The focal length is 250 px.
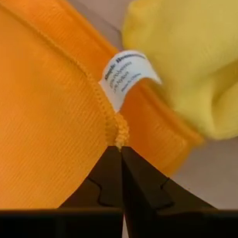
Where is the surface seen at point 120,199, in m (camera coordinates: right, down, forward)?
(0.000, 0.020, 0.065)

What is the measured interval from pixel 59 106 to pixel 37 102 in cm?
1.6

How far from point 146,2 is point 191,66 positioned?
0.165 feet

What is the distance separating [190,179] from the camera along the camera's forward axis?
0.153 meters

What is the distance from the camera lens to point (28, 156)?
0.509ft

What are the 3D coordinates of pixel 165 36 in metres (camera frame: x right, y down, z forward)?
(0.026, -0.047, 0.144)

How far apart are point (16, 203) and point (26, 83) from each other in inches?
3.02

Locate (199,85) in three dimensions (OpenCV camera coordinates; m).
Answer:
(0.043, -0.018, 0.139)

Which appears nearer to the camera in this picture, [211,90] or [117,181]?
[117,181]

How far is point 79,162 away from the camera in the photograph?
0.146 metres

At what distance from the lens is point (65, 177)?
0.149 meters

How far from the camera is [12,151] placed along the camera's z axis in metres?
0.157

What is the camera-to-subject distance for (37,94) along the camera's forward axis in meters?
0.158

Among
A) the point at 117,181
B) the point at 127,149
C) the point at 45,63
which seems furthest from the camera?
the point at 45,63

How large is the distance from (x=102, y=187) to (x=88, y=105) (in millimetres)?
80

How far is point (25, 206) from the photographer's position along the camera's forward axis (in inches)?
5.97

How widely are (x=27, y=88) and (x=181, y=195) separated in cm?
12.6

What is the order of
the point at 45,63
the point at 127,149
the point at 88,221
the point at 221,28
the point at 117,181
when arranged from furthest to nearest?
the point at 45,63 → the point at 221,28 → the point at 127,149 → the point at 117,181 → the point at 88,221

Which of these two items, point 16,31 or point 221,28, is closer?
point 221,28

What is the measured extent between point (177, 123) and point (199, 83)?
2.5 centimetres

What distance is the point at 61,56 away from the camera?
15.5 centimetres

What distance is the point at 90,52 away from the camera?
156 mm
